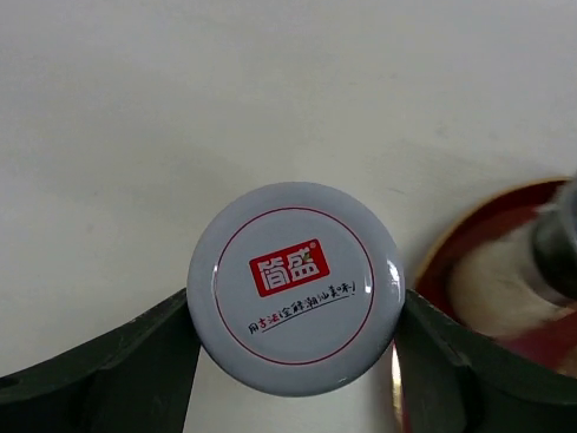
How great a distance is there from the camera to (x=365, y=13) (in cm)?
39.6

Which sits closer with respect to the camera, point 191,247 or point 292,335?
point 292,335

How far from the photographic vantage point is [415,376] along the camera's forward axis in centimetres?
11.6

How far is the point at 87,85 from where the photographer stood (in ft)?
1.123

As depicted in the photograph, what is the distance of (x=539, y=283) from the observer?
0.704ft

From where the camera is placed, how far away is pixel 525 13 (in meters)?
0.417

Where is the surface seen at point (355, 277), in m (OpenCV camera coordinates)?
(0.019, 0.017, 0.128)

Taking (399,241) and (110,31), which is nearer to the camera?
(399,241)

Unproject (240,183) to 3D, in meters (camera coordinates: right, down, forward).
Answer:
(-0.033, -0.022, 0.323)

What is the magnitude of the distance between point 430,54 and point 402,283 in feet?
1.021

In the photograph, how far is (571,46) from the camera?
40.8 cm

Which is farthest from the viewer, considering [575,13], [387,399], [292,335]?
[575,13]

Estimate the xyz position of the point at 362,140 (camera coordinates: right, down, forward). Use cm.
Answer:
(5.6, -5.6, 34.7)

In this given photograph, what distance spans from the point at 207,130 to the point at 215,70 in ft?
0.175

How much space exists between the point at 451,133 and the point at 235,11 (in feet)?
0.651

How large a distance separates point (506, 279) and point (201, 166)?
0.208 m

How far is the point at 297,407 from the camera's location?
26.9 cm

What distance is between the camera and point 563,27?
416 mm

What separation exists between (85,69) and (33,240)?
0.437 feet

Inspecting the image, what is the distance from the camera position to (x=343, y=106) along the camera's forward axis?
356 mm

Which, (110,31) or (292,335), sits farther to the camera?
(110,31)

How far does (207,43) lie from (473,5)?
23.9cm

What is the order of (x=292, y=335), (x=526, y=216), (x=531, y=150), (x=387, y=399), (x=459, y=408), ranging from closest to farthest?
(x=459, y=408), (x=292, y=335), (x=387, y=399), (x=526, y=216), (x=531, y=150)
